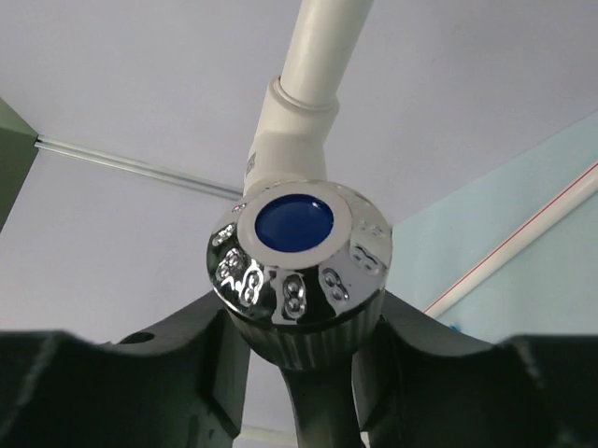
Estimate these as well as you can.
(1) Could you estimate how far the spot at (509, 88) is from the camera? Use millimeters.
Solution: Roughly 456 millimeters.
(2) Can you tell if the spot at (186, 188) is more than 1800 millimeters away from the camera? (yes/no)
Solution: No.
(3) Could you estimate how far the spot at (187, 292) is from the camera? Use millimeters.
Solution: Roughly 899 millimeters.
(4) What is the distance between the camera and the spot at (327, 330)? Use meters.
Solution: Roughly 0.070 meters.
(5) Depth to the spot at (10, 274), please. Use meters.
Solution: Roughly 0.831 meters.
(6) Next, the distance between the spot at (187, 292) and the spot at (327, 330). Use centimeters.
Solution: Roughly 89.0 centimeters.
